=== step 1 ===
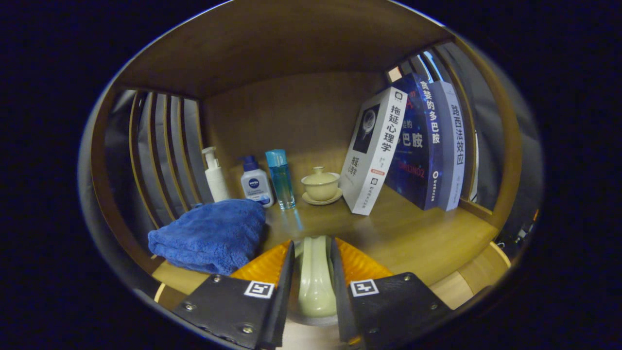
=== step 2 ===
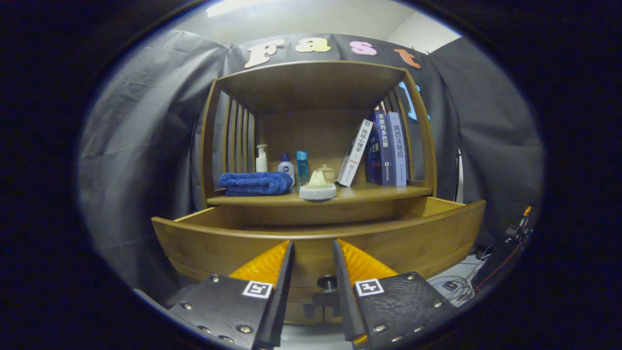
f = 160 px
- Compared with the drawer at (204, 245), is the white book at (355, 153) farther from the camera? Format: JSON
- {"estimate": true}
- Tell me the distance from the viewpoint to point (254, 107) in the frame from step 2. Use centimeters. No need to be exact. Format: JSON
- {"estimate_cm": 54}
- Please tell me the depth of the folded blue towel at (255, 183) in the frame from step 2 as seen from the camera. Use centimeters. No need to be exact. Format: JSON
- {"estimate_cm": 36}
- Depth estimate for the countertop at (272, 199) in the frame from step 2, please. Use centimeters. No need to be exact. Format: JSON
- {"estimate_cm": 32}
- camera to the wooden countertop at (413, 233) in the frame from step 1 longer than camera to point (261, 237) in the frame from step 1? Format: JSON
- {"estimate": false}
